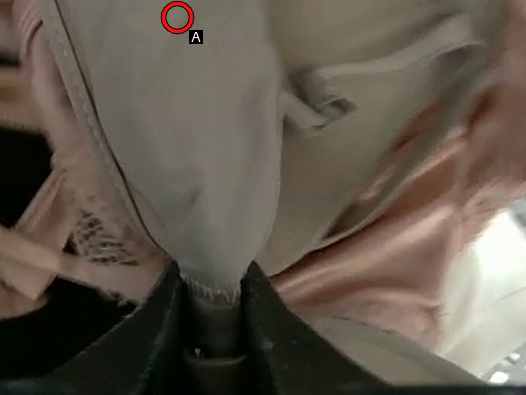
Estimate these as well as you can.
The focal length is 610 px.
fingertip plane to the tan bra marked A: 1.2 cm
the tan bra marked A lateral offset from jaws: left by 0.6 cm
